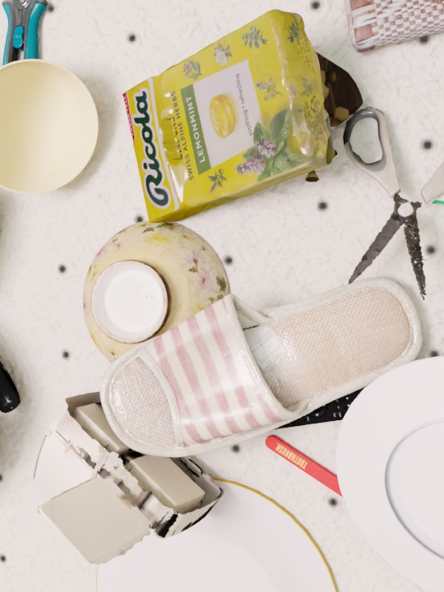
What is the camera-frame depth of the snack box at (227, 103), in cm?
60.5
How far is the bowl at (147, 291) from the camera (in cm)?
66.4
